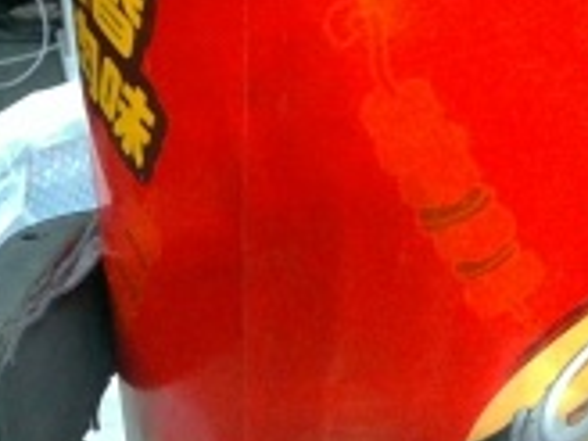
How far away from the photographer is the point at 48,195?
0.693ft

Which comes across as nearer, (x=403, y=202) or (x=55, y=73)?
(x=403, y=202)

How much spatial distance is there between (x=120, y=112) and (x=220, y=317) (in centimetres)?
2.0

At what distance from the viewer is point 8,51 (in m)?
2.04

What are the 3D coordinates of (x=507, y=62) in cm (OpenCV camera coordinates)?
(1.5, -1.1, 5.4)

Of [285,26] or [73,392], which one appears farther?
[73,392]

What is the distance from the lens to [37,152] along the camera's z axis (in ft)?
0.68

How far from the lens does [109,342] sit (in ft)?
0.30

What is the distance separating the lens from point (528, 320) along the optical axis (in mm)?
66

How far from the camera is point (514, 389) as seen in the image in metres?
0.07

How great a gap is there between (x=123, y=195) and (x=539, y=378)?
41 millimetres

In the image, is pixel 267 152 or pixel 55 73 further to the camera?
pixel 55 73

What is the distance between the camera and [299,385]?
0.226 ft

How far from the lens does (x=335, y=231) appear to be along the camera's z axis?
2.39 inches

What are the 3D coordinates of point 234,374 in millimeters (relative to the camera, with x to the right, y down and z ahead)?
(-5, 14, 71)

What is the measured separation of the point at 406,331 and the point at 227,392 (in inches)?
0.73

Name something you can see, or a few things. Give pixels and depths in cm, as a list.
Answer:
- red chip can (385, 206): 5.9 cm
